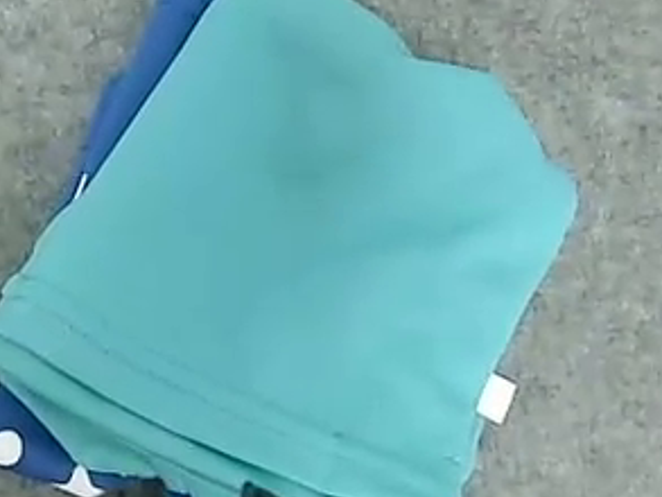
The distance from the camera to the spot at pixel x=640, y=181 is 41.6 centimeters.
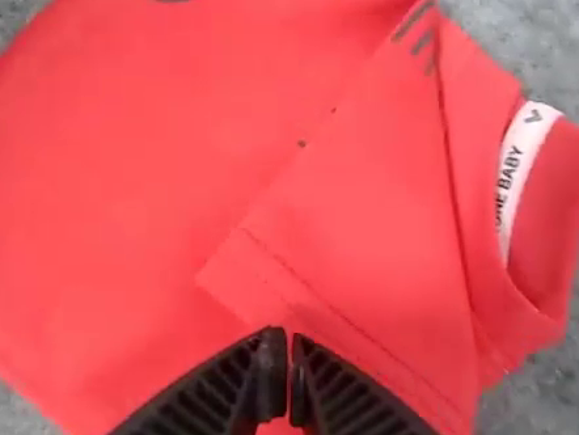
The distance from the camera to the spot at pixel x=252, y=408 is 11.5 centimeters.
